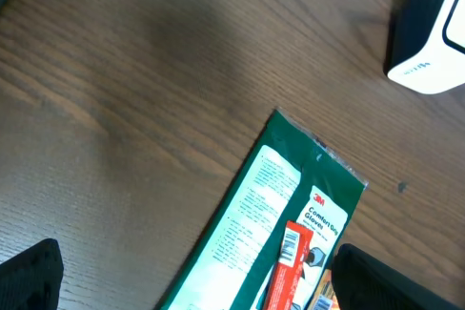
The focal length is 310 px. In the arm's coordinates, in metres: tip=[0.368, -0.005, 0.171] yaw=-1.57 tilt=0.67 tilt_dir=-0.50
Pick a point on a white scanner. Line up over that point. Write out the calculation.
White scanner: pixel (448, 20)
Going straight down, the gripper lands at: (121, 214)
Offset right in the picture: about 0.327 m
Offset up in the picture: about 0.207 m
Picture right, in the arm's axes = (cos(yaw), sin(yaw)) = (cos(-1.57), sin(-1.57)) = (0.001, -1.000)
Picture up, in the arm's axes = (-sin(yaw), cos(yaw)) = (1.000, 0.001)
Move = offset right * picture right + offset up * picture up = 0.327 * (0.001, -1.000) + 0.207 * (1.000, 0.001) = (0.207, -0.327) m
New position = tip + move = (0.368, -0.005) + (0.207, -0.327) = (0.575, -0.332) m
Distance to move = sqrt(0.207^2 + (-0.327)^2) = 0.387 m
Lined up already (within 0.02 m)? 0.387 >= 0.02, so no
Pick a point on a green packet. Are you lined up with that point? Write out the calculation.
Green packet: pixel (295, 184)
Going straight down, the gripper lands at: (121, 214)
Offset right in the picture: about 0.168 m
Offset up in the picture: about 0.028 m
Picture right, in the arm's axes = (cos(yaw), sin(yaw)) = (cos(-1.57), sin(-1.57)) = (0.001, -1.000)
Picture up, in the arm's axes = (-sin(yaw), cos(yaw)) = (1.000, 0.001)
Move = offset right * picture right + offset up * picture up = 0.168 * (0.001, -1.000) + 0.028 * (1.000, 0.001) = (0.028, -0.168) m
New position = tip + move = (0.368, -0.005) + (0.028, -0.168) = (0.396, -0.173) m
Distance to move = sqrt(0.028^2 + (-0.168)^2) = 0.170 m
Lined up (within 0.02 m)? 0.170 >= 0.02, so no
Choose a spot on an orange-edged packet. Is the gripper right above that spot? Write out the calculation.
Orange-edged packet: pixel (297, 233)
Going straight down, the gripper lands at: (121, 214)
Offset right in the picture: about 0.167 m
Offset up in the picture: about -0.019 m
Picture right, in the arm's axes = (cos(yaw), sin(yaw)) = (cos(-1.57), sin(-1.57)) = (0.001, -1.000)
Picture up, in the arm's axes = (-sin(yaw), cos(yaw)) = (1.000, 0.001)
Move = offset right * picture right + offset up * picture up = 0.167 * (0.001, -1.000) + (-0.019) * (1.000, 0.001) = (-0.019, -0.167) m
New position = tip + move = (0.368, -0.005) + (-0.019, -0.167) = (0.349, -0.172) m
Distance to move = sqrt((-0.019)^2 + (-0.167)^2) = 0.168 m
Lined up (within 0.02 m)? 0.168 >= 0.02, so no
